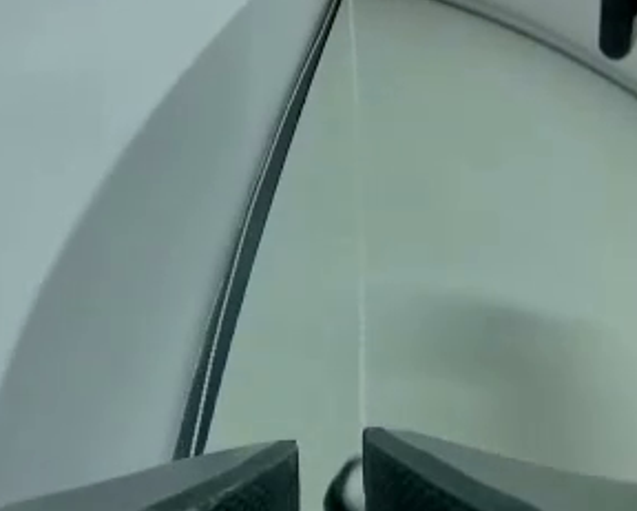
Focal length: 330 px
Q: Looking at this photo, what's the depth of the spot at pixel (x=470, y=27)? I need it in millimeters.
A: 798
Q: Tell me whether the spot at pixel (x=403, y=319) is closer to the camera than the spot at pixel (x=178, y=492). Return a boolean.
A: false
Q: The spot at pixel (x=315, y=370) is how far from the camera? I need it in millimeters.
A: 292
Q: Report the point-to-point distance between the spot at pixel (x=607, y=410) and the spot at pixel (x=403, y=319). I need it in millimeters.
A: 293
Q: I'd like the distance from the camera to the spot at pixel (x=587, y=286). I need it in millimeters.
A: 394
Q: Give me the depth of the spot at pixel (x=609, y=459). I need it in millimeters.
A: 272
